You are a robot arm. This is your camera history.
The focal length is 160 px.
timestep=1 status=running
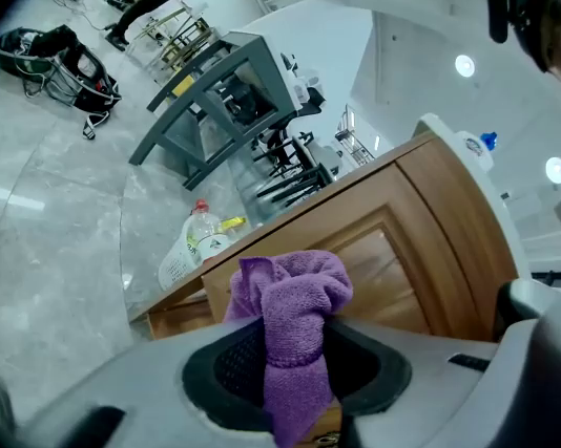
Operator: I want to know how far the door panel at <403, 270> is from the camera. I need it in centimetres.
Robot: Along the camera's viewing axis, the door panel at <403, 270> is 12.1 cm out.
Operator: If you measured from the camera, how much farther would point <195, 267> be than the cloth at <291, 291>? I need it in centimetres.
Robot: The extra depth of point <195, 267> over the cloth at <291, 291> is 27.5 cm.
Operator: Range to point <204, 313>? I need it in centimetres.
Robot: Relative to the camera, point <204, 313> sits at a depth of 40.9 cm.
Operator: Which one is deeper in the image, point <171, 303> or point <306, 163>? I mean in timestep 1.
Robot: Of point <306, 163> and point <171, 303>, the more distant from the viewpoint is point <306, 163>.
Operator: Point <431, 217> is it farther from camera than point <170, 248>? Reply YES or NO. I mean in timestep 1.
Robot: NO.
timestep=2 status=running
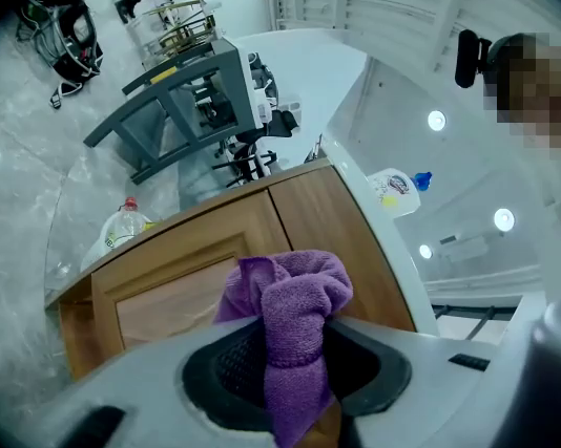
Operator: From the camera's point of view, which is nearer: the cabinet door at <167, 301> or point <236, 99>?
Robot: Of point <236, 99> and the cabinet door at <167, 301>, the one nearer the lens is the cabinet door at <167, 301>.
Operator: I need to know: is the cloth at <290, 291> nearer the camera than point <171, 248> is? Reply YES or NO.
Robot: YES.
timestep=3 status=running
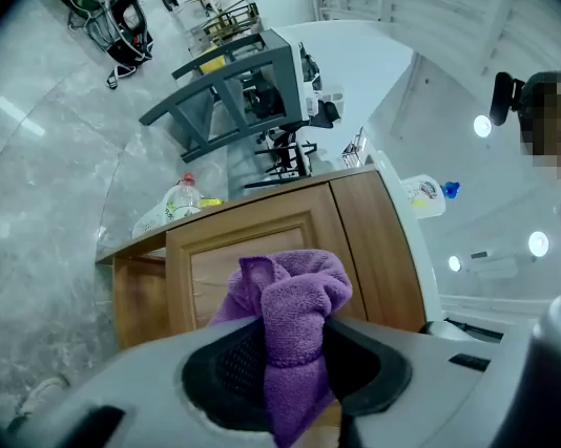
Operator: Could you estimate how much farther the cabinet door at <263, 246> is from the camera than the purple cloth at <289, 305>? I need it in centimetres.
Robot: Along the depth axis, the cabinet door at <263, 246> lies beyond the purple cloth at <289, 305> by 11.9 cm.
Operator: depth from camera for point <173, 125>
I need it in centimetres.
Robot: Point <173, 125> lies at roughly 80.8 cm from the camera.
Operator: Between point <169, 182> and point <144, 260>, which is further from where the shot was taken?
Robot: Comparing point <169, 182> and point <144, 260>, the more distant object is point <169, 182>.
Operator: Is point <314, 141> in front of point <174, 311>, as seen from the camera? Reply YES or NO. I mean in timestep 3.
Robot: NO.
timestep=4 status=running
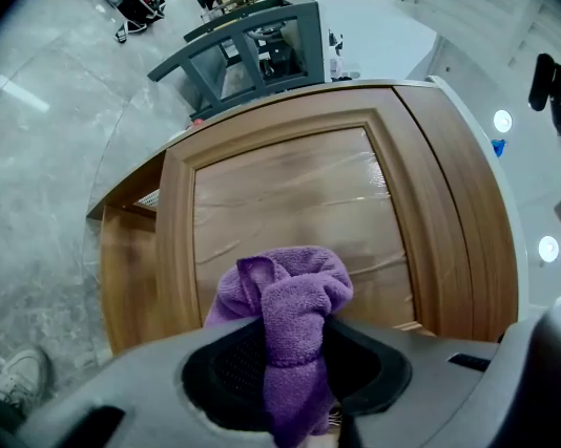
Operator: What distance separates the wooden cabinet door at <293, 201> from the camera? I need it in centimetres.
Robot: In this image, the depth of the wooden cabinet door at <293, 201> is roughly 12.3 cm.
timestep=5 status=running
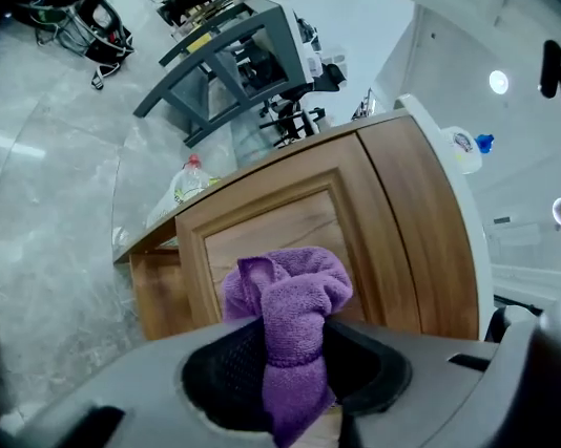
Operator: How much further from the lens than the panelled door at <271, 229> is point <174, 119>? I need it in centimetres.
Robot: The additional distance from the camera to point <174, 119>, beyond the panelled door at <271, 229>, is 58.9 cm.
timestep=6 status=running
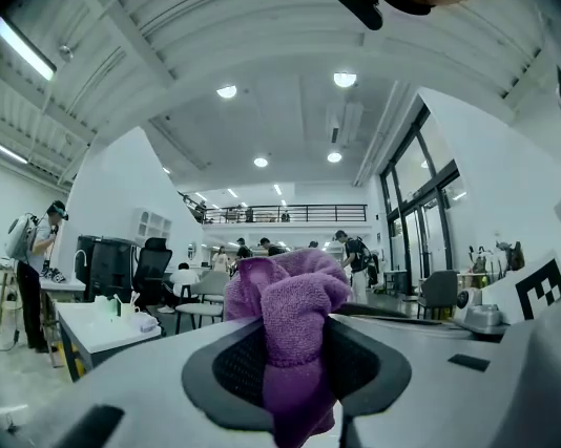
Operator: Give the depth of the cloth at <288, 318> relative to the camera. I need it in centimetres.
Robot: The depth of the cloth at <288, 318> is 8.3 cm.
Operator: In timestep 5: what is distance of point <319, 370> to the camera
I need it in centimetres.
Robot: Relative to the camera, point <319, 370> sits at a depth of 6.6 cm.
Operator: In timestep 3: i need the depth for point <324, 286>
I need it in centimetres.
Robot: Point <324, 286> sits 9.2 cm from the camera.
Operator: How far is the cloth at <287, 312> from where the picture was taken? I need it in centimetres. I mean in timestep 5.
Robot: The estimated depth of the cloth at <287, 312> from the camera is 7.8 cm.
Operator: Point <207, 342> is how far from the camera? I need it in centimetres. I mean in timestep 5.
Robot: The depth of point <207, 342> is 5.6 cm.
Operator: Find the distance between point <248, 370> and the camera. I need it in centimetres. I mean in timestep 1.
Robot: The distance between the lens and point <248, 370> is 6.4 cm.
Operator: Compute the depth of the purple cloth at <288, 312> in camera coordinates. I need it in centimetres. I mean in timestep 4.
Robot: The z-distance from the camera to the purple cloth at <288, 312> is 7.8 cm.
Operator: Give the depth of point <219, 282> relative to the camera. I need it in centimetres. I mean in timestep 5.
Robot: The z-distance from the camera to point <219, 282> is 19.3 cm.
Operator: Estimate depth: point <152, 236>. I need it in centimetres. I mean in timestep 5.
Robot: The camera's distance to point <152, 236> comes out to 27.7 cm.
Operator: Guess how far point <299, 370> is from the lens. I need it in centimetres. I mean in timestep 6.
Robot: The distance from the camera to point <299, 370> is 7.2 cm.
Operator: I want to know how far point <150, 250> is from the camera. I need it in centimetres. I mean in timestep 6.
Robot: The range from the camera to point <150, 250> is 172.9 cm.
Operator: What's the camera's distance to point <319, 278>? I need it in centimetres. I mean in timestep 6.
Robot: The z-distance from the camera to point <319, 278> is 9.3 cm.
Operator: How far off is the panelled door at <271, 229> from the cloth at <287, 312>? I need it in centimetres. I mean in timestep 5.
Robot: Taking depth into account, the cloth at <287, 312> and the panelled door at <271, 229> are 10.9 cm apart.
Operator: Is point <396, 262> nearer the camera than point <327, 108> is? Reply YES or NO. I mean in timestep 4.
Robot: YES.
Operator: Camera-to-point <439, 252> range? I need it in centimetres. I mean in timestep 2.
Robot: The distance from the camera to point <439, 252> is 332.4 cm.
